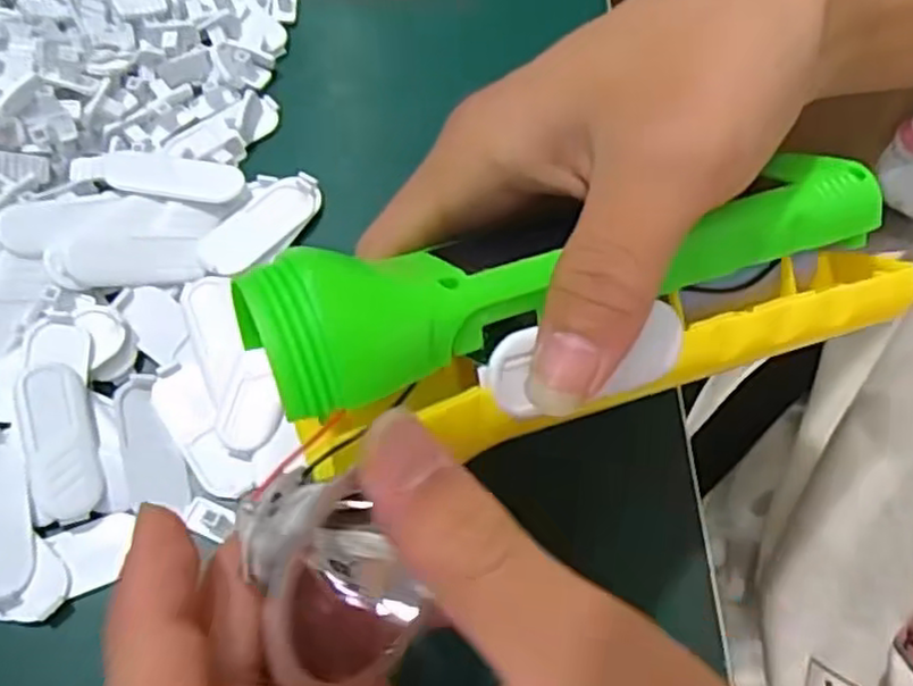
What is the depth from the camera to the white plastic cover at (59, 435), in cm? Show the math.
Edge pixels: (45, 364), (74, 523)
Physical span across the view ≈ 5.0 cm
Span in pixels = √((74 − 45)² + (523 − 364)²) = 162 px
Focal length ≈ 790 px
Distance from the camera = focal length × physical span / span in pixels = 790 × 5.0 / 162 = 24.4 cm
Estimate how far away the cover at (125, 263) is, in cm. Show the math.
Edge pixels: (45, 265), (199, 256)
Physical span across the view ≈ 5.3 cm
Span in pixels = √((199 − 45)² + (265 − 256)²) = 154 px
Distance from the camera = focal length × physical span / span in pixels = 790 × 5.3 / 154 = 27.2 cm
